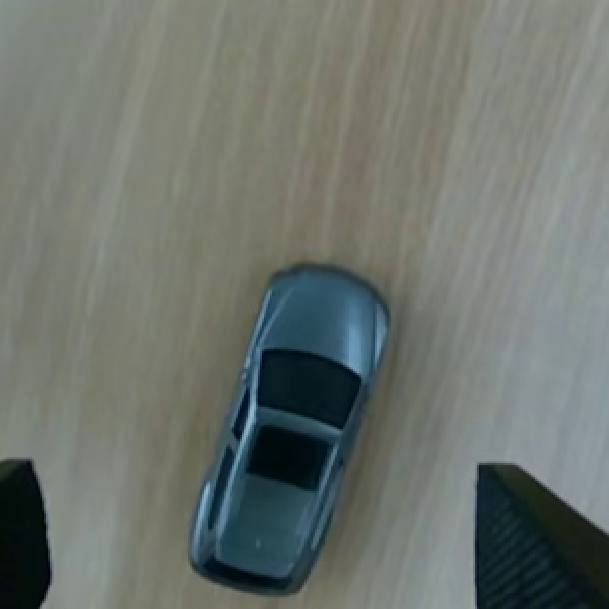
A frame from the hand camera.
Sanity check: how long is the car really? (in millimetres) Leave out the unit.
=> 66
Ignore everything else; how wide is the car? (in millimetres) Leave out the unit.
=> 25
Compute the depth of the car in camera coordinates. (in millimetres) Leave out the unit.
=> 149
